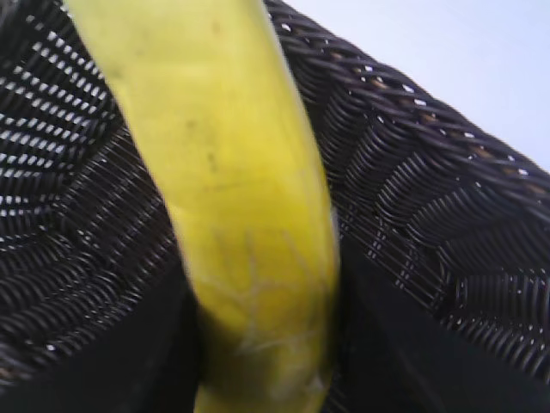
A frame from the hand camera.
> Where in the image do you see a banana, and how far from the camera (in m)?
[233, 198], 0.081 m
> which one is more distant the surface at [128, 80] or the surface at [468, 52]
surface at [468, 52]
